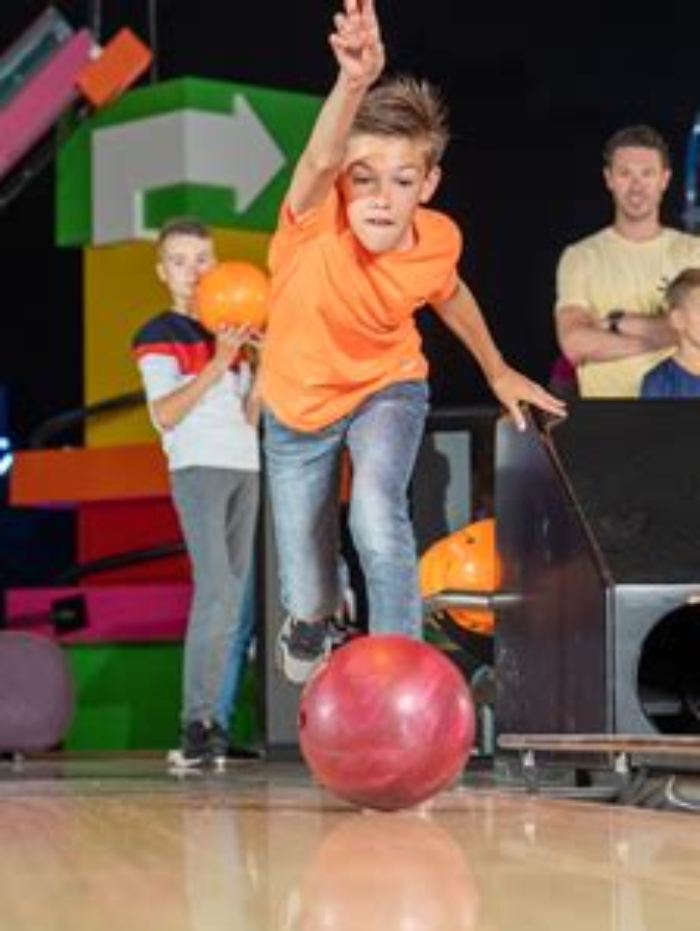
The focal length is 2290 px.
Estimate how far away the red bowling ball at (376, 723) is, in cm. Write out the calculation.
Endpoints: (298, 721), (475, 721)
Real size ≈ 27.9 cm
Size in the image = 475 − 298 = 177 px
Depth = focal length × real size ÷ size in the image = 2290 × 27.9 ÷ 177 = 361.0 cm
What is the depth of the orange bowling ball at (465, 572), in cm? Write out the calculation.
Endpoints: (484, 518), (484, 635)
Real size ≈ 30.9 cm
Size in the image = 635 − 518 = 117 px
Depth = focal length × real size ÷ size in the image = 2290 × 30.9 ÷ 117 = 604.8 cm
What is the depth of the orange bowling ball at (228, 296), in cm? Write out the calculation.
Endpoints: (195, 296), (269, 296)
Real size ≈ 19.9 cm
Size in the image = 269 − 195 = 74 px
Depth = focal length × real size ÷ size in the image = 2290 × 19.9 ÷ 74 = 615.8 cm
